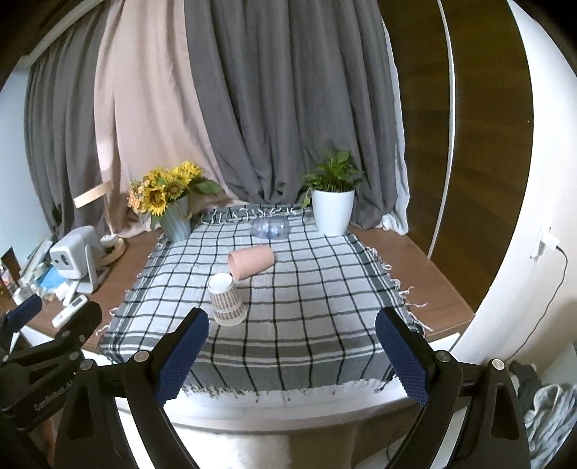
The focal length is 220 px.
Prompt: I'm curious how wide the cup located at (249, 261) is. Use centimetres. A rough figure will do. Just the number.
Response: 7

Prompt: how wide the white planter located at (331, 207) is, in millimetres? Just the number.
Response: 123

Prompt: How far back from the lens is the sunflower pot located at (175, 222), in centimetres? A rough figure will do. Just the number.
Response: 69

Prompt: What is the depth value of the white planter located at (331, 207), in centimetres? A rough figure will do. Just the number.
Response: 66

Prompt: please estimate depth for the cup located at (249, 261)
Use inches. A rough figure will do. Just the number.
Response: 21

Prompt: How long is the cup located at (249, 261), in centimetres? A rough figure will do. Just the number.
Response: 12

